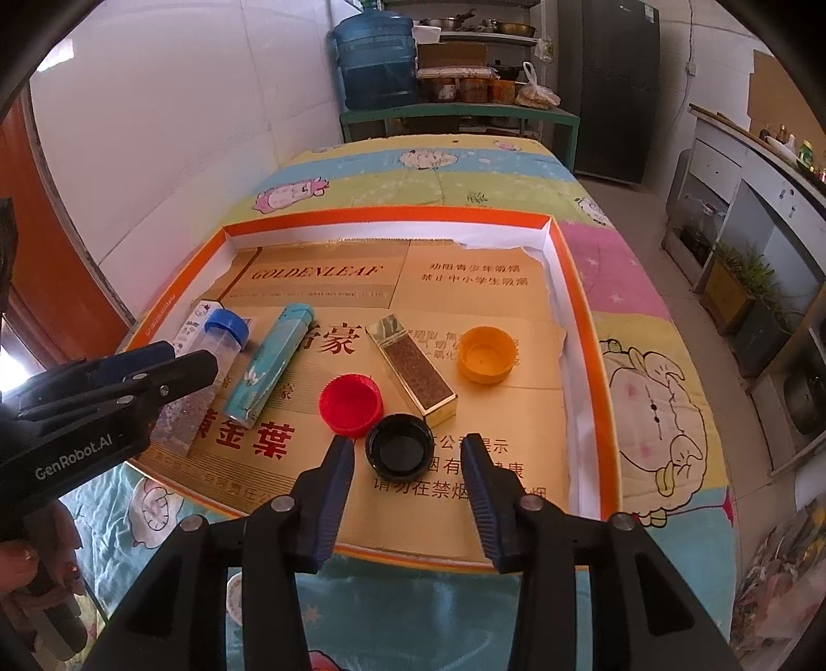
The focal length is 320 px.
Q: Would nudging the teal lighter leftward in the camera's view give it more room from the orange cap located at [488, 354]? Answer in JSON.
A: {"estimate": "yes"}
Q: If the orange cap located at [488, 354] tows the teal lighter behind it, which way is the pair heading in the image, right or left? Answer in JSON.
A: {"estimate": "right"}
